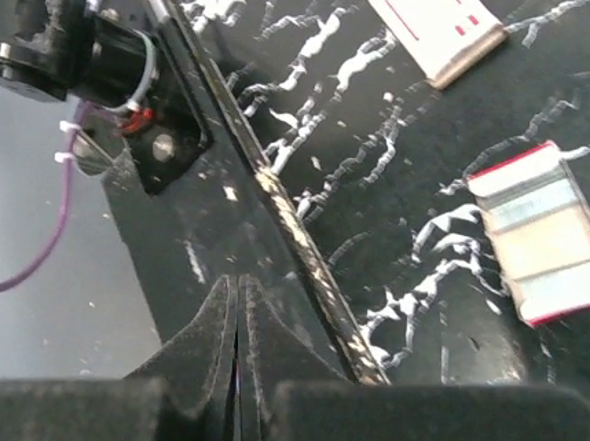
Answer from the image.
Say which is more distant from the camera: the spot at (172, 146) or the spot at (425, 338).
The spot at (172, 146) is the farther one.
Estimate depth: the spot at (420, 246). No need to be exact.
Depth: 274 mm.
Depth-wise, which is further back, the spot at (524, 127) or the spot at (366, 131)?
The spot at (366, 131), it's more distant.
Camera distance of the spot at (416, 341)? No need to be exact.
The spot at (416, 341) sits about 268 mm away.
